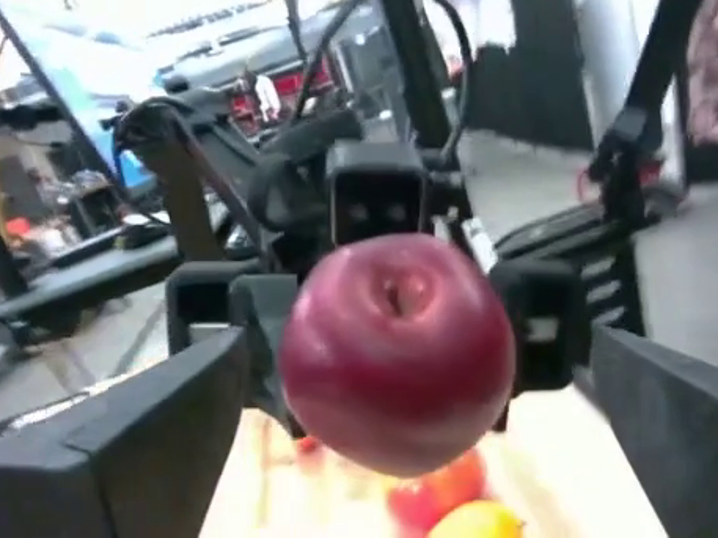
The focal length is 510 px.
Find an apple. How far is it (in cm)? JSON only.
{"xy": [395, 359], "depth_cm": 12.7}
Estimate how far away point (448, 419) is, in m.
0.131
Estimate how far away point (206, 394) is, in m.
0.085
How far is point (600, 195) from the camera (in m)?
0.766
